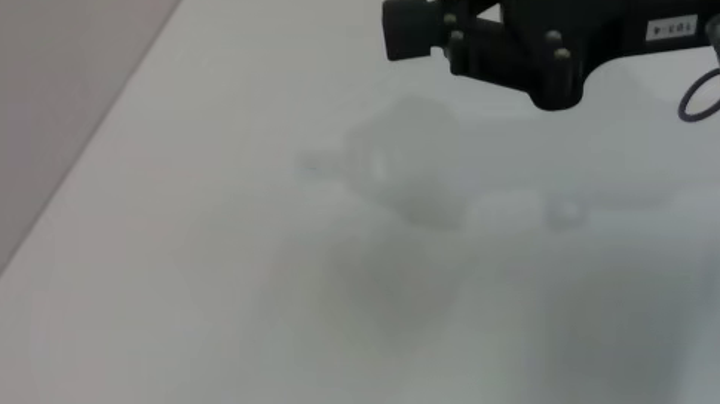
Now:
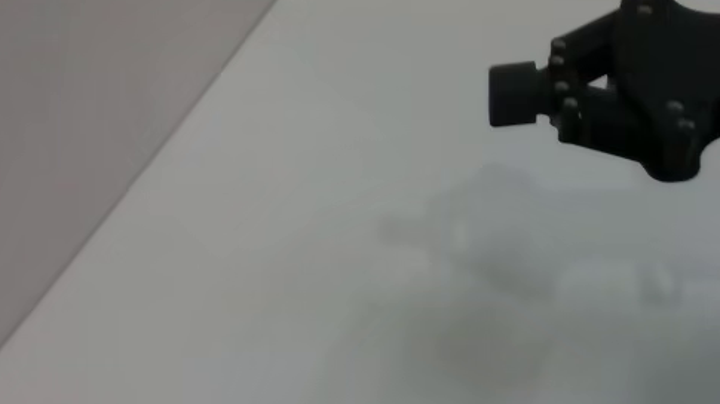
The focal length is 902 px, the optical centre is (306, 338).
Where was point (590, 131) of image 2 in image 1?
[477, 63]
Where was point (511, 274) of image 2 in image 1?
[424, 206]
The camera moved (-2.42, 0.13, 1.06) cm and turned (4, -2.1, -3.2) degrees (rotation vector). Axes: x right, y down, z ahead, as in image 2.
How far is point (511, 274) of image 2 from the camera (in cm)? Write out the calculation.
Match in image 1: (424, 206)
Lens distortion: small
Corrected for the turn = (424, 206) rotated by (-4, 2.1, 3.2) degrees = (462, 277)
Shift in x = 462 - 511 = -49 px
Pixels from centre = 462 - 306 = 156 px
Depth = (focal length × move right - pixels from centre × move ahead) / shift = (902 × (-2.42) - 156 × 1.06) / (-49) = (-2182.84 - 165.36) / (-49) = -2348.2 / (-49) = 47.9 cm
